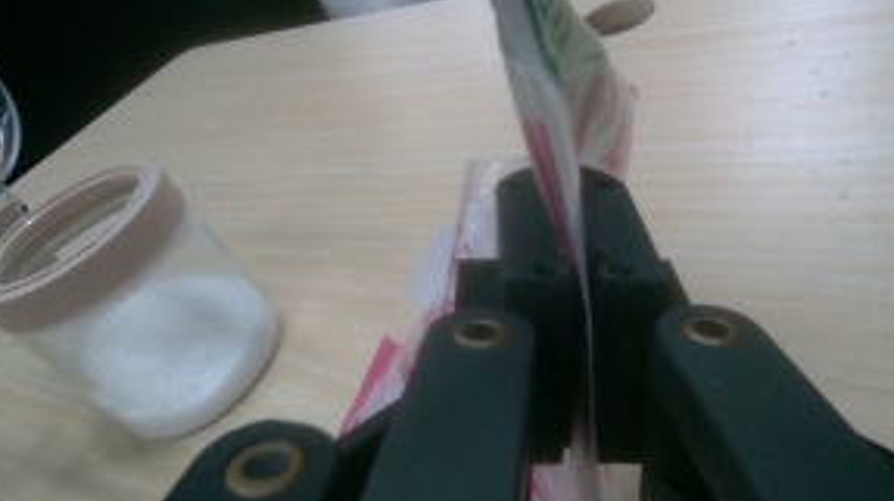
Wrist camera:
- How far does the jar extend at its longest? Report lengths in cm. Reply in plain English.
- I'd put the jar at 11.4 centimeters.
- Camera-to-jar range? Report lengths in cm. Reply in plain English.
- That's 23.8 centimeters.
